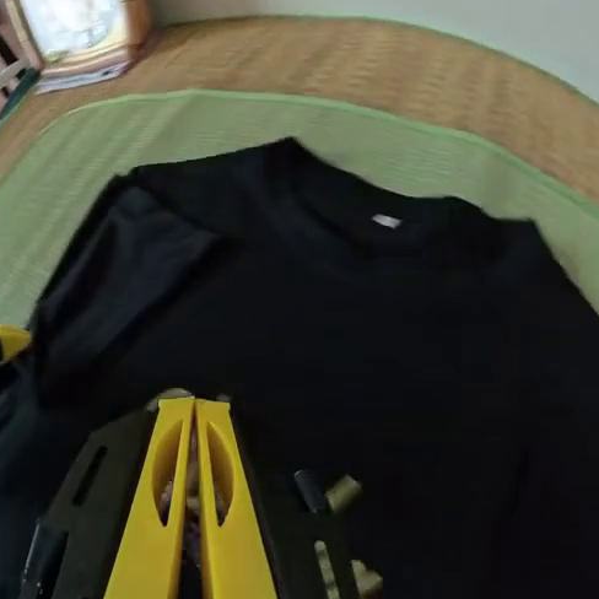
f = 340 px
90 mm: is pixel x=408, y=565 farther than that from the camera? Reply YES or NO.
YES
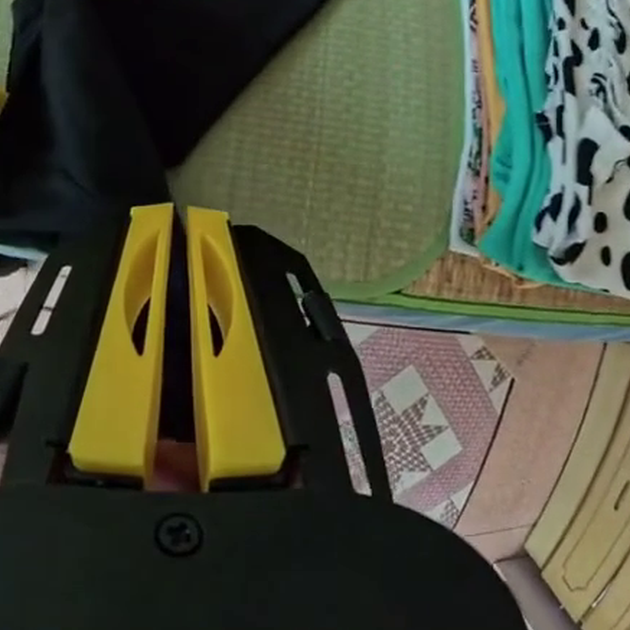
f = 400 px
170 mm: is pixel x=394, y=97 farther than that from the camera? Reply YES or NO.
YES
